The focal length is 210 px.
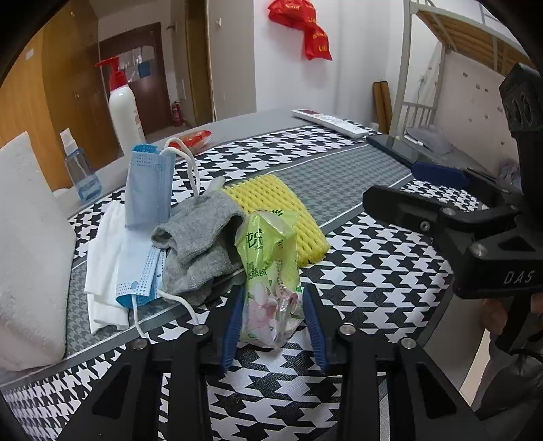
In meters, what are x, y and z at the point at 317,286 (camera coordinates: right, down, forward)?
(0.032, 0.036, 0.145)

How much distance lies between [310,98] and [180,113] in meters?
2.535

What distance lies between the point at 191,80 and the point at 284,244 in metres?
2.763

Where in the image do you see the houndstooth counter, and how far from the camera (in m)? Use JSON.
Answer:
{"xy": [367, 271], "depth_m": 0.152}

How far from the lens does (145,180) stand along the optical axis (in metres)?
0.138

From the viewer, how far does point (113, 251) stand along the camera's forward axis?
0.470ft

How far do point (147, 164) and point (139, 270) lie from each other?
7.9 centimetres

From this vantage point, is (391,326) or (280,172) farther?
(280,172)

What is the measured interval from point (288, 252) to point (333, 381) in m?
0.086

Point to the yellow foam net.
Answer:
[270,191]

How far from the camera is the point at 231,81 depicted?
123.9 centimetres

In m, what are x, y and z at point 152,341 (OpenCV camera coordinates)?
(-0.083, 0.073, 0.113)

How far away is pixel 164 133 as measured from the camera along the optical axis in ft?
8.861

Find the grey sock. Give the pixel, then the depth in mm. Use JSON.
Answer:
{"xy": [200, 241], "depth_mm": 131}

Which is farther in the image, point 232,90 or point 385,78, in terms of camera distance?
point 385,78

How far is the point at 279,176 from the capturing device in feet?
0.790

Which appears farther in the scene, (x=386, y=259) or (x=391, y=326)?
(x=386, y=259)

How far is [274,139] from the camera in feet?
1.089

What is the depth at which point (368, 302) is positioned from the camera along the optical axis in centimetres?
13.4

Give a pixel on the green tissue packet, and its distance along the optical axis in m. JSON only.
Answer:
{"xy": [269, 271], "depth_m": 0.111}

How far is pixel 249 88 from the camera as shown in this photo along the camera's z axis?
3.670 feet
